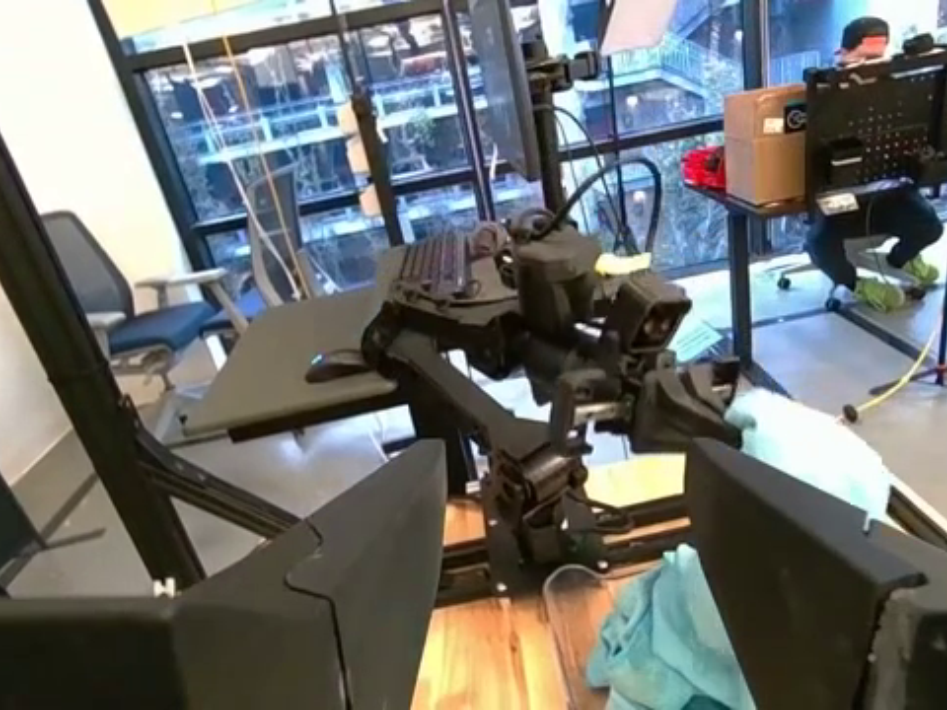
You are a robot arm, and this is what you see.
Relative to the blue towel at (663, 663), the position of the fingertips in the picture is higher.
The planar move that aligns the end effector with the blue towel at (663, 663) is 0.096 metres to the right and 0.315 metres down.
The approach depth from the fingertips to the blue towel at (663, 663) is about 0.256 metres.
